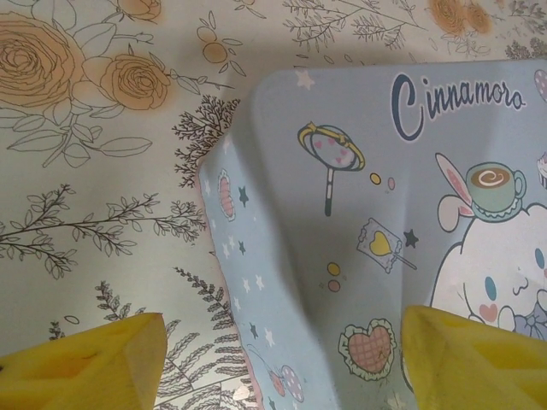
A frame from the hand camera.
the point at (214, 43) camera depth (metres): 0.168
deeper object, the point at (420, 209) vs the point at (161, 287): point at (161, 287)
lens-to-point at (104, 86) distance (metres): 0.141
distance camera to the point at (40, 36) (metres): 0.133
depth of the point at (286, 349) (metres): 0.098
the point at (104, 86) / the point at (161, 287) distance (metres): 0.088
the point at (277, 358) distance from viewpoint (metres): 0.108
